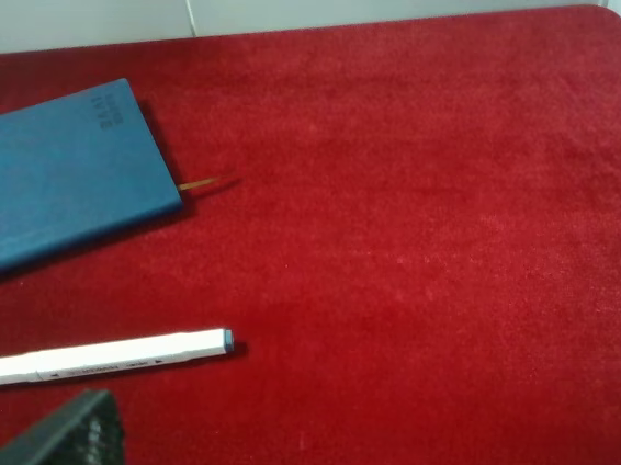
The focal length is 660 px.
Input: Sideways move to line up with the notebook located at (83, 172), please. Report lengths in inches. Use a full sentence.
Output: Measured sideways from the fingers, the position of the notebook located at (83, 172) is 8.0 in to the left.
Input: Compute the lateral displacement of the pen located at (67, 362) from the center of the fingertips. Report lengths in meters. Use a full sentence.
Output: The TCP must translate sideways to align with the pen located at (67, 362), by 0.173 m to the left.
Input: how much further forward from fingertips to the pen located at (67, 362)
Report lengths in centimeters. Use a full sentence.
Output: To be level with the pen located at (67, 362), the gripper must still advance 25.1 cm.
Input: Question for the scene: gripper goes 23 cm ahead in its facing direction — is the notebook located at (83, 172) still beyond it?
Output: Yes
